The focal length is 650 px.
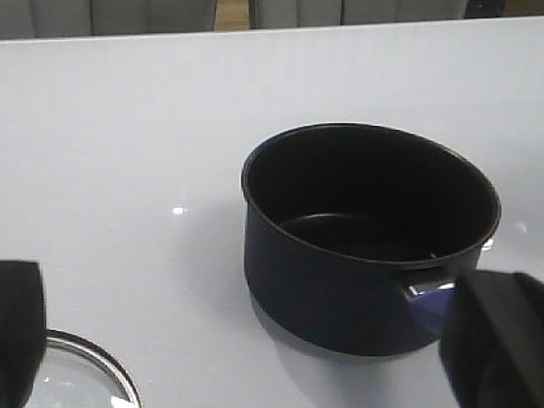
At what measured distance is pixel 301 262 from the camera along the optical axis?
1.297 feet

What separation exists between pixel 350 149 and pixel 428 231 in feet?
0.279

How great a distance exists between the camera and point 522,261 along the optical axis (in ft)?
1.696

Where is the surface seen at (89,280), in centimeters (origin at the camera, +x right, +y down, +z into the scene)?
(-13.3, 5.5, 47.3)

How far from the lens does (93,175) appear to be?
58.5 cm

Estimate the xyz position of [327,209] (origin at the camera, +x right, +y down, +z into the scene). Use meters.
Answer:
(0.046, 0.005, 0.544)

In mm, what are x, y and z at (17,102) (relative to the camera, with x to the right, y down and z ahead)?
(-277, -110, 692)

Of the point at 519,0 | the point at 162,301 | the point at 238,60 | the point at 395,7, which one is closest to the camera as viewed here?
the point at 162,301

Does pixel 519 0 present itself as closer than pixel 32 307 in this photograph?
No

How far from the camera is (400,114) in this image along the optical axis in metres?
0.729

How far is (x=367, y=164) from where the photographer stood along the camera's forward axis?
0.510 m

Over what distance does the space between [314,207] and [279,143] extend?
0.077 meters

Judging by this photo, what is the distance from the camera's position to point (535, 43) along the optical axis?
0.947m

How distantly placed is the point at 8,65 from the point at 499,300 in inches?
30.64

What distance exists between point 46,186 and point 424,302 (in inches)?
13.83

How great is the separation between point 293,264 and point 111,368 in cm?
12.8

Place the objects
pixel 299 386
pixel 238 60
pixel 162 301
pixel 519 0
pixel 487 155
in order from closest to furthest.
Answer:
1. pixel 299 386
2. pixel 162 301
3. pixel 487 155
4. pixel 238 60
5. pixel 519 0

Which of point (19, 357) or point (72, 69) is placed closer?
point (19, 357)

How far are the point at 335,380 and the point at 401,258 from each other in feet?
0.429

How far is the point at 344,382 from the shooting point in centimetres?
41.3

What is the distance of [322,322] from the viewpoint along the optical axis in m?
0.417

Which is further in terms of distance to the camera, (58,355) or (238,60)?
(238,60)

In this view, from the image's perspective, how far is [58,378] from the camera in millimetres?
400
